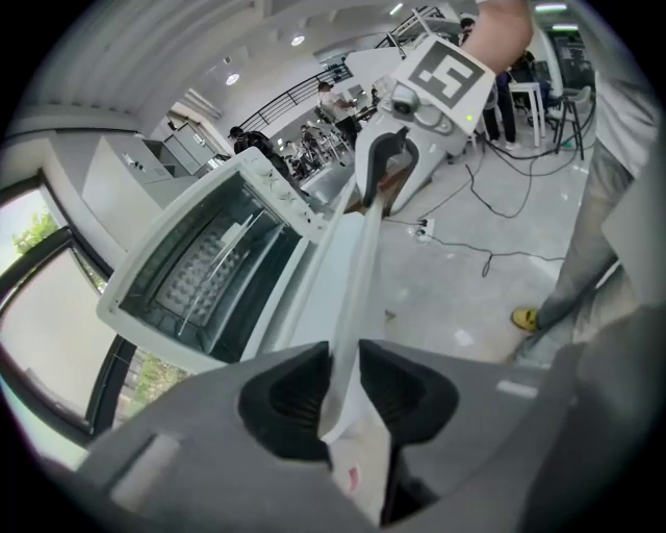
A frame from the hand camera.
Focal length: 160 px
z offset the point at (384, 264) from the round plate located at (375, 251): not in frame
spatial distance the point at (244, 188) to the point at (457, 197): 151 centimeters
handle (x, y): (351, 303)
